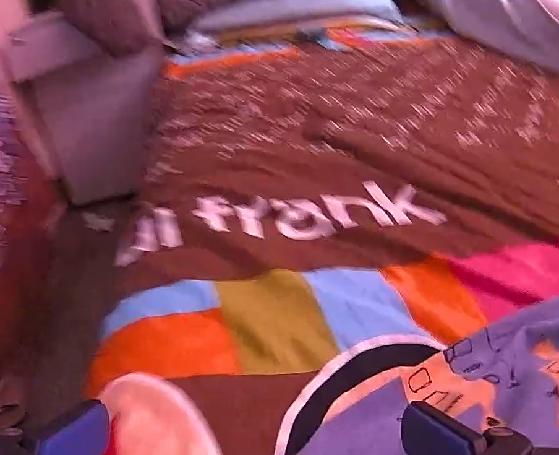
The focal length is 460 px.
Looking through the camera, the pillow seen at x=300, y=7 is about 48.2 in away.
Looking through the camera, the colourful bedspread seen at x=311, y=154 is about 20.5 in away.
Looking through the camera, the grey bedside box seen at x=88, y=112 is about 47.1 in away.
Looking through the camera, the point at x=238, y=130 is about 23.4 in away.
